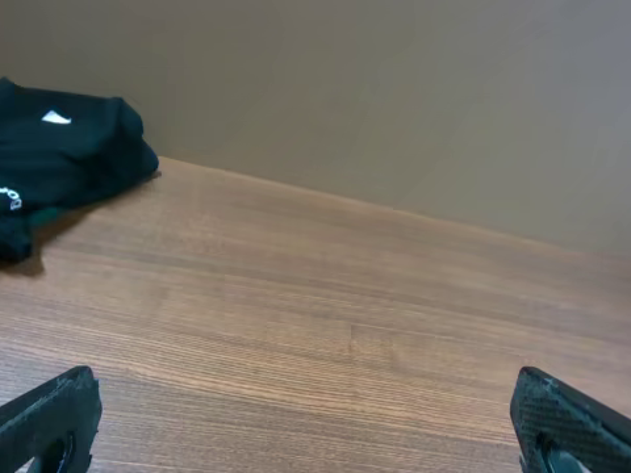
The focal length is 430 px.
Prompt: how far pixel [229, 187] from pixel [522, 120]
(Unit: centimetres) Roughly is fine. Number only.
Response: 40

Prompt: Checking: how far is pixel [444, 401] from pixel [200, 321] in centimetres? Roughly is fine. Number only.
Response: 21

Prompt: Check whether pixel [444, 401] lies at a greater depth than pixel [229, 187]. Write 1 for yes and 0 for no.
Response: 0

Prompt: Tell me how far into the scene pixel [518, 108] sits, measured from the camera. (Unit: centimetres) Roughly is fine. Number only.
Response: 56

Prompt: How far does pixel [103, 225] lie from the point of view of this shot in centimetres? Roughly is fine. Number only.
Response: 43

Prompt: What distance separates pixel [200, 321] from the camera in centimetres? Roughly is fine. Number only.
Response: 35

